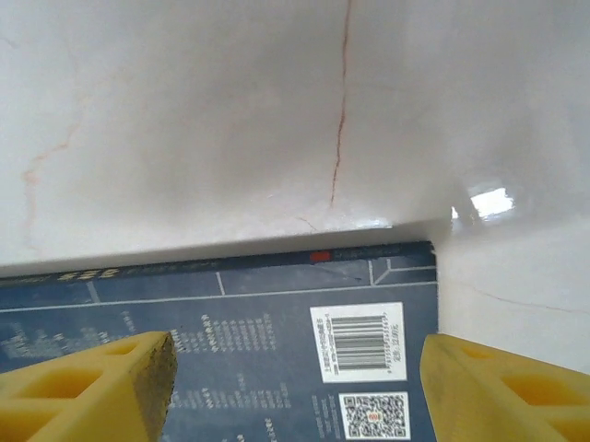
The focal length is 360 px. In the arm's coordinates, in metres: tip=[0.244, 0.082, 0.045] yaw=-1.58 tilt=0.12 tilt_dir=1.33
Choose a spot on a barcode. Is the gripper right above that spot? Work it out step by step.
Barcode: pixel (357, 343)
Going straight down, the gripper lands at: (308, 287)
Offset right in the picture ≈ 0.018 m
Offset up in the picture ≈ -0.021 m
Picture right, in the arm's axes = (cos(yaw), sin(yaw)) = (cos(-1.58), sin(-1.58)) = (-0.009, -1.000)
Picture up, in the arm's axes = (-sin(yaw), cos(yaw)) = (1.000, -0.009)
Move = offset right × picture right + offset up × picture up = 0.018 × (-0.009, -1.000) + (-0.021) × (1.000, -0.009) = (-0.021, -0.018) m
New position = tip + move = (0.244, 0.082) + (-0.021, -0.018) = (0.223, 0.064) m
Distance to move = √((-0.021)² + (-0.018)²) = 0.028 m
Lined up (within 0.02 m)? 0.028 ≥ 0.02, so no
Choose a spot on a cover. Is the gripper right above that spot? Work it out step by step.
Cover: pixel (258, 332)
Going straight down, the gripper lands at: (308, 287)
Offset right in the picture ≈ -0.017 m
Offset up in the picture ≈ -0.021 m
Picture right, in the arm's axes = (cos(yaw), sin(yaw)) = (cos(-1.58), sin(-1.58)) = (-0.009, -1.000)
Picture up, in the arm's axes = (-sin(yaw), cos(yaw)) = (1.000, -0.009)
Move = offset right × picture right + offset up × picture up = -0.017 × (-0.009, -1.000) + (-0.021) × (1.000, -0.009) = (-0.021, 0.017) m
New position = tip + move = (0.244, 0.082) + (-0.021, 0.017) = (0.223, 0.099) m
Distance to move = √((-0.021)² + 0.017²) = 0.027 m
Lined up (within 0.02 m)? 0.027 ≥ 0.02, so no
